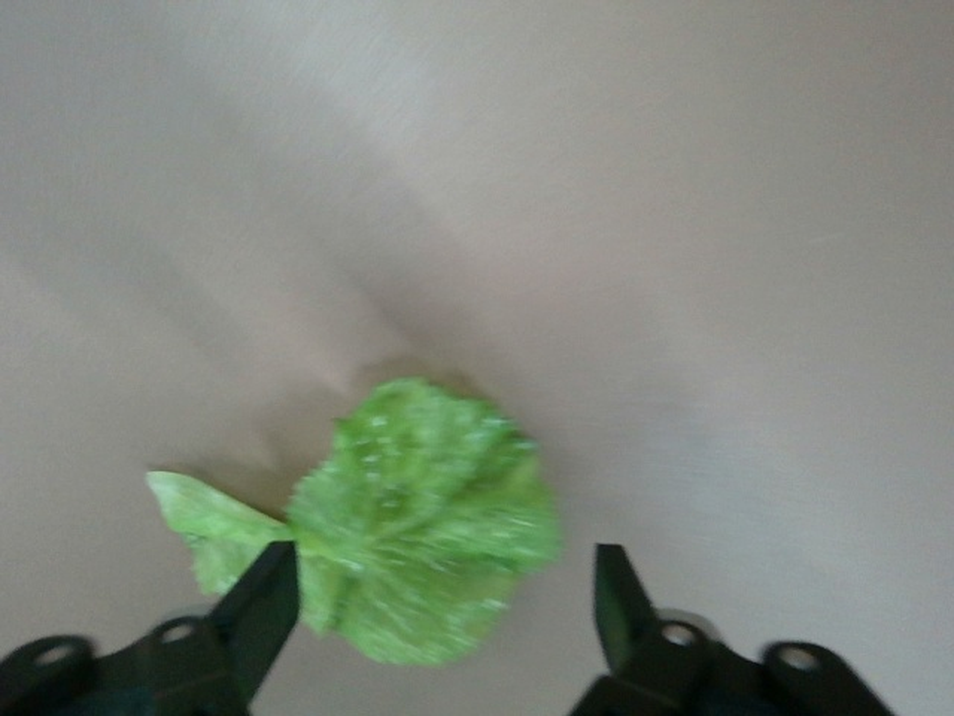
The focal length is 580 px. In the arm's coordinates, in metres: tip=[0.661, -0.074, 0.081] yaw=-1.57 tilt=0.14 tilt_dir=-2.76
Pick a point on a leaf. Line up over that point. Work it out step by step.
Leaf: pixel (404, 522)
Spot straight below the gripper: (446, 477)
Error right in the image ≈ -0.019 m
Error up in the image ≈ -0.020 m
Image right, in the arm's axes = (cos(yaw), sin(yaw)) = (cos(-1.57), sin(-1.57)) = (0.001, -1.000)
Image up, in the arm's axes = (-sin(yaw), cos(yaw)) = (1.000, 0.001)
Move = error right × image right + error up × image up = -0.019 × (0.001, -1.000) + (-0.020) × (1.000, 0.001) = (-0.020, 0.019) m
Target = tip + move = (0.661, -0.074) + (-0.020, 0.019) = (0.641, -0.055) m
Length of the move = √((-0.020)² + 0.019²) = 0.028 m
Already lined up (within 0.02 m)? 0.028 ≥ 0.02, so no
